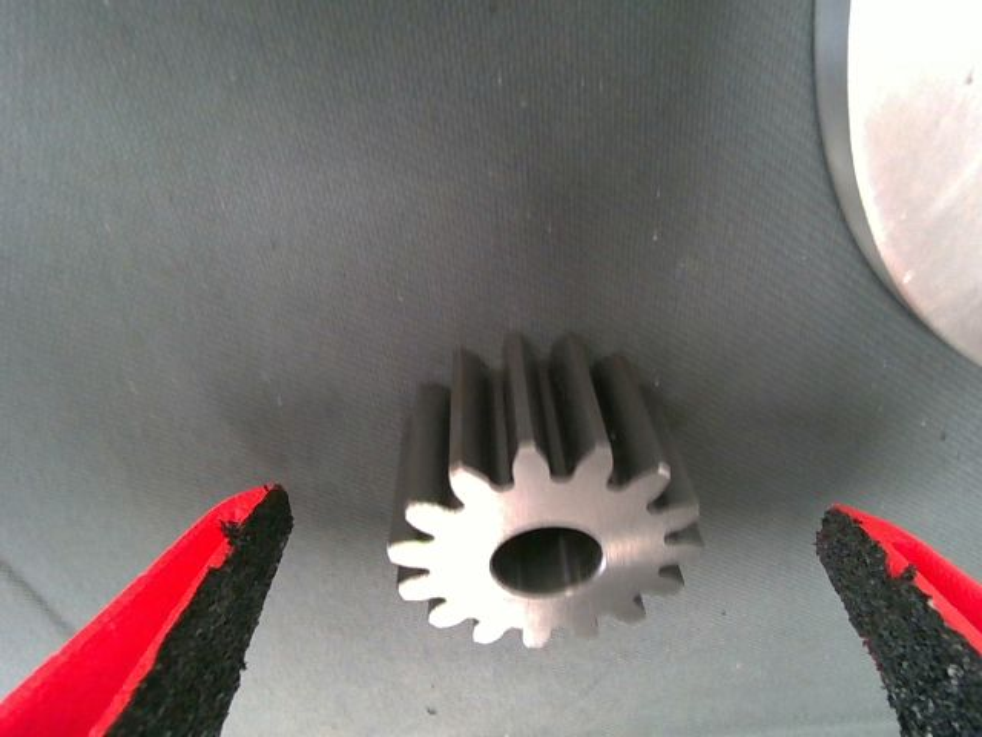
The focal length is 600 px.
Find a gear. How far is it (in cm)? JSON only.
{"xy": [540, 515], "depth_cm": 7.3}
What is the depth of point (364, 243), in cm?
7.8
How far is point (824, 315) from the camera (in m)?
0.088
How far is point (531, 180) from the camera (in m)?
0.074
